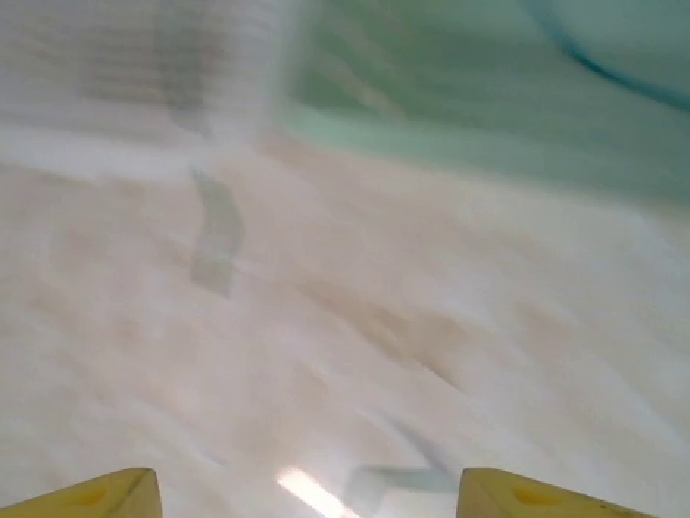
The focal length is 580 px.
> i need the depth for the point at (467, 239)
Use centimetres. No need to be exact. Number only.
24
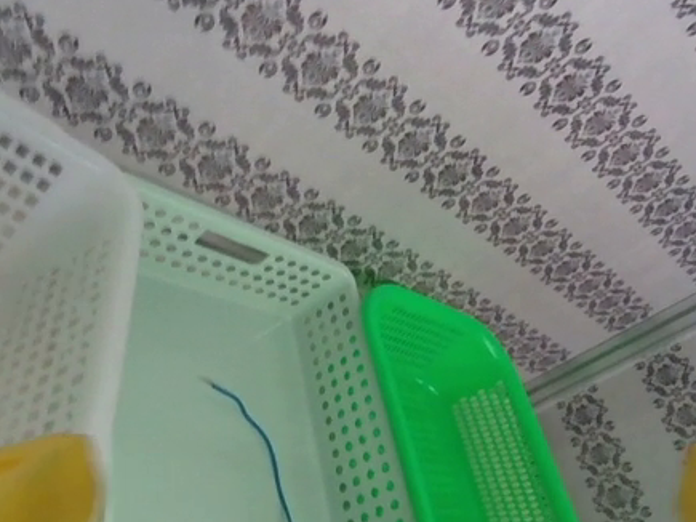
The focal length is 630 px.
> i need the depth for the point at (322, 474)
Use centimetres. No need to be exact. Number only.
54
